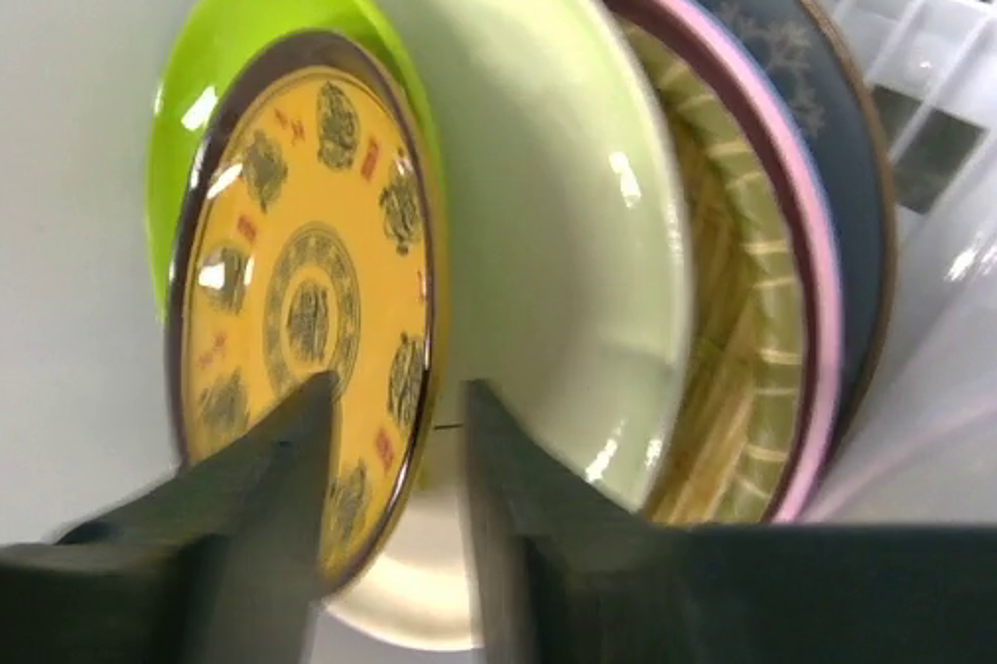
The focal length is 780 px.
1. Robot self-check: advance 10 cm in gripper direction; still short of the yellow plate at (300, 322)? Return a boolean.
False
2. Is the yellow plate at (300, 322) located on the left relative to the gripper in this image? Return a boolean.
True
